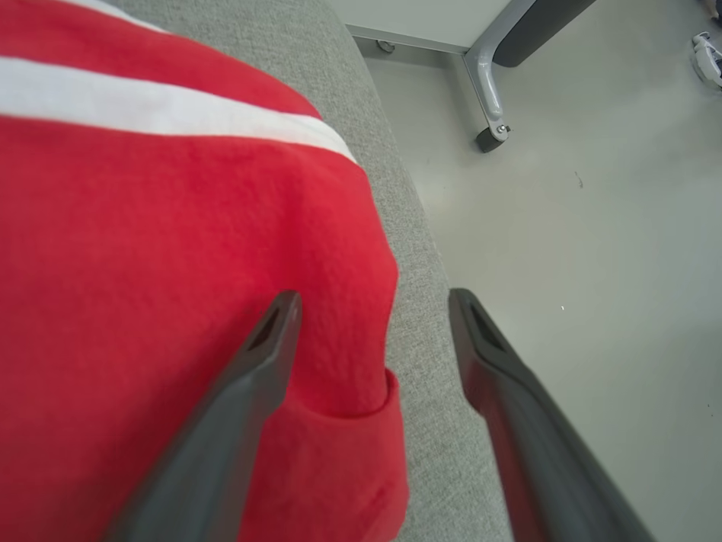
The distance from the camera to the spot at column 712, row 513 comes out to 853mm.
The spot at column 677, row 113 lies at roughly 1359mm from the camera.
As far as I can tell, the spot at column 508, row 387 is 74mm from the camera.
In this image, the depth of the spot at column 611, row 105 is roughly 1122mm.
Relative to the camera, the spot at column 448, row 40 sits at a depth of 707mm.
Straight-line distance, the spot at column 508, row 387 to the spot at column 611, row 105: 1383mm.
